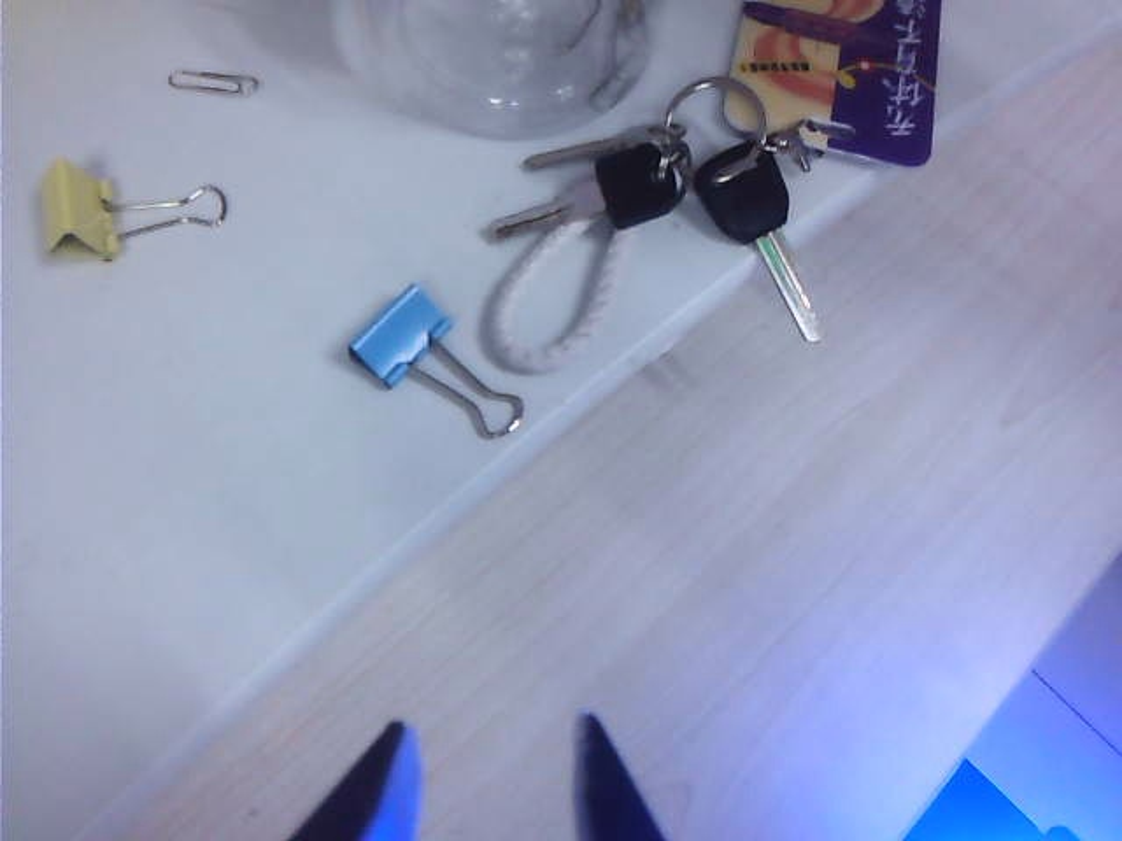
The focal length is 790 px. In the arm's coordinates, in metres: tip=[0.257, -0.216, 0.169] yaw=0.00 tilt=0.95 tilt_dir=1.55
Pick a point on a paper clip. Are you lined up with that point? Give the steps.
Paper clip: at (216, 83)
Going straight down, the gripper lands at: (518, 778)
Error right in the picture ≈ -0.103 m
Error up in the picture ≈ 0.193 m
Picture right, in the arm's axes = (cos(yaw), sin(yaw)) = (cos(0.00), sin(0.00)) = (1.000, 0.000)
Picture up, in the arm's axes = (-sin(yaw), cos(yaw)) = (0.000, 1.000)
Move = error right * picture right + error up * picture up = -0.103 * (1.000, 0.000) + 0.193 * (0.000, 1.000) = (-0.103, 0.193) m
New position = tip + move = (0.257, -0.216) + (-0.103, 0.193) = (0.154, -0.023) m
Length of the move = sqrt((-0.103)^2 + 0.193^2) = 0.219 m
Lined up (within 0.02 m)? 0.219 >= 0.02, so no
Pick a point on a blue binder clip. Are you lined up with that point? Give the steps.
Blue binder clip: at (398, 335)
Going straight down, the gripper lands at: (518, 778)
Error right in the picture ≈ -0.037 m
Error up in the picture ≈ 0.106 m
Picture right, in the arm's axes = (cos(yaw), sin(yaw)) = (cos(0.00), sin(0.00)) = (1.000, 0.000)
Picture up, in the arm's axes = (-sin(yaw), cos(yaw)) = (0.000, 1.000)
Move = error right * picture right + error up * picture up = -0.037 * (1.000, 0.000) + 0.106 * (0.000, 1.000) = (-0.037, 0.106) m
New position = tip + move = (0.257, -0.216) + (-0.037, 0.106) = (0.220, -0.110) m
Length of the move = sqrt((-0.037)^2 + 0.106^2) = 0.112 m
Lined up (within 0.02 m)? 0.112 >= 0.02, so no
